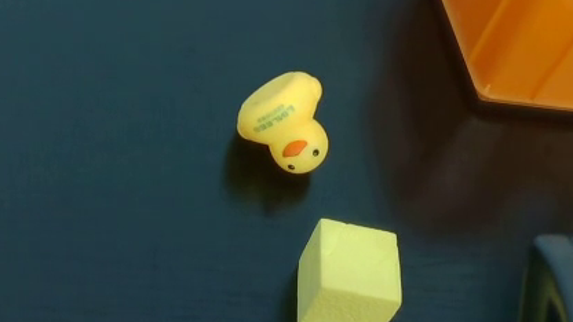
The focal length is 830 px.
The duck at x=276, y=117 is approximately 49 mm in width.
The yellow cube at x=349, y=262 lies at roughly 366 mm from the camera.
